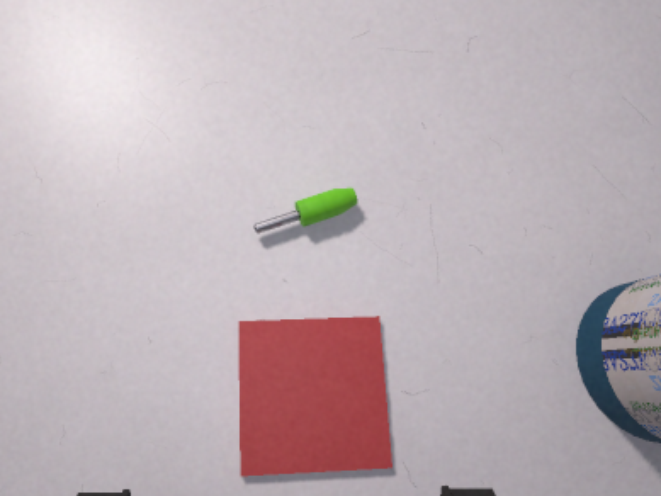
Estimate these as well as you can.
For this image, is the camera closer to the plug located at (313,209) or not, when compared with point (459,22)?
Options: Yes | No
Yes
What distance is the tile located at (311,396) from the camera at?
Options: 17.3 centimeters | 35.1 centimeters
17.3 centimeters
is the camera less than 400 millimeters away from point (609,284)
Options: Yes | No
Yes
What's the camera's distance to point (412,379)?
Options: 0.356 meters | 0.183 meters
0.183 meters
